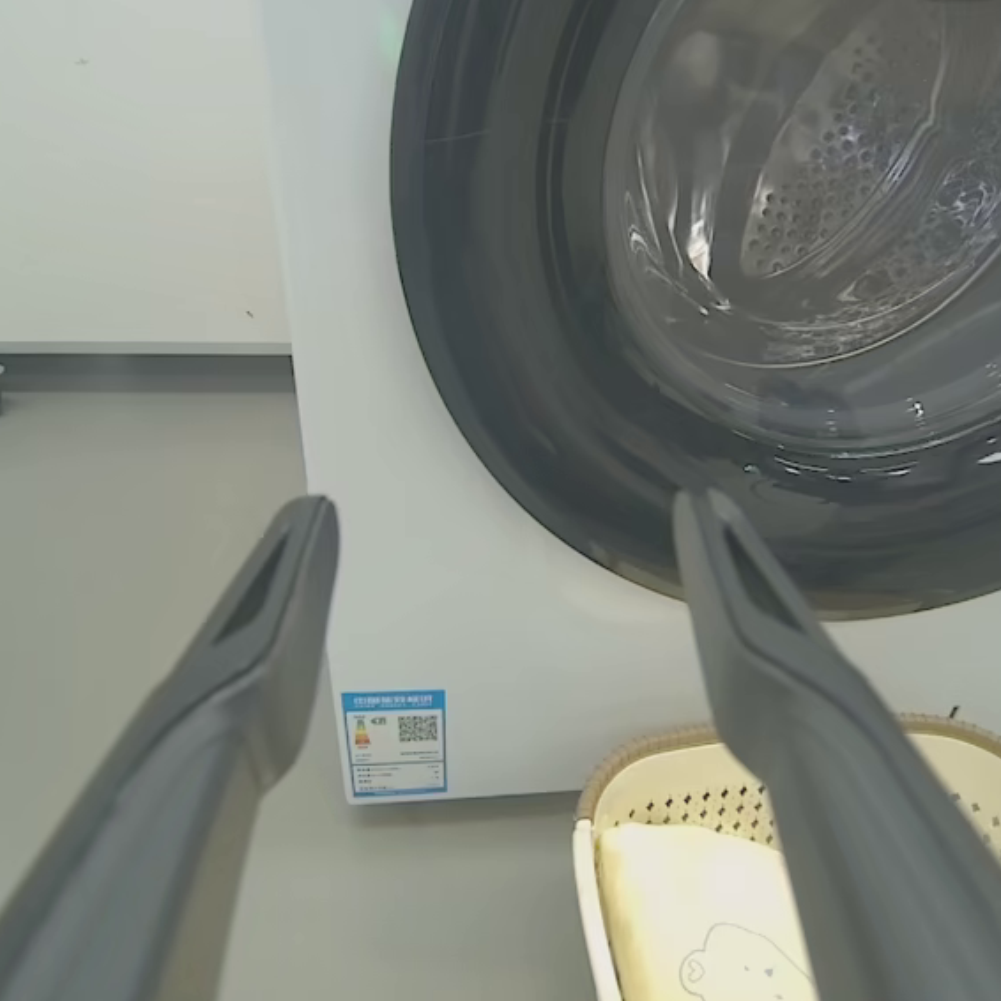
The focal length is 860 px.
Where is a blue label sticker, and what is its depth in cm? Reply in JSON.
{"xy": [395, 747], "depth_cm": 56.4}
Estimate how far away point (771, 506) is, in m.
0.455
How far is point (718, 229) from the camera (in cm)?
45.5
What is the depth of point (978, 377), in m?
0.476
